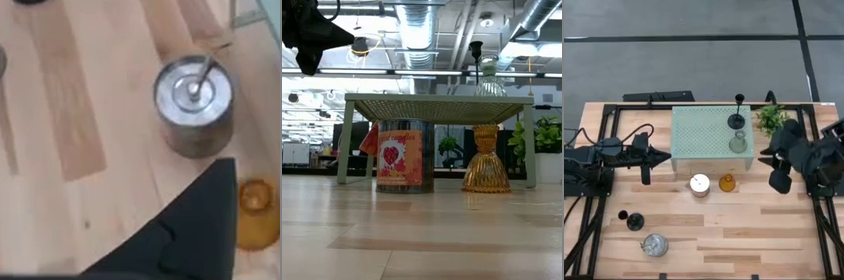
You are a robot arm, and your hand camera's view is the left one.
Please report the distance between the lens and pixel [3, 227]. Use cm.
~52.8 cm

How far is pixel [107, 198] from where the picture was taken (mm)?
~519 mm

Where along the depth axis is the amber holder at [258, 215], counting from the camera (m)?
~0.410 m

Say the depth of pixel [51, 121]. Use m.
~0.560 m

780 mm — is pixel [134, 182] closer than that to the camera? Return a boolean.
true

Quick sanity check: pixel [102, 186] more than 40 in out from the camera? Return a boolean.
false

